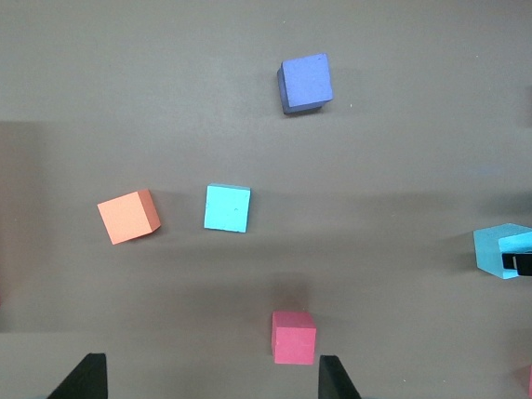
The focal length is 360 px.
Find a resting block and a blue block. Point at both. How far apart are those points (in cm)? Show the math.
Resting block: pixel (293, 327), depth ≈ 52.8 cm
Blue block: pixel (227, 202), depth ≈ 49.5 cm
Difference across the image ≈ 20.6 cm
Depth difference = 52.8 - 49.5 = 3.3 cm
Straight-line distance = √(difference across the image² + depth difference²) = √(20.6² + 3.3²) = 20.9 cm
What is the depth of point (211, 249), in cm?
56.7
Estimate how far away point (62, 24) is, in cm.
50.7
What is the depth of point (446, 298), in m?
0.58
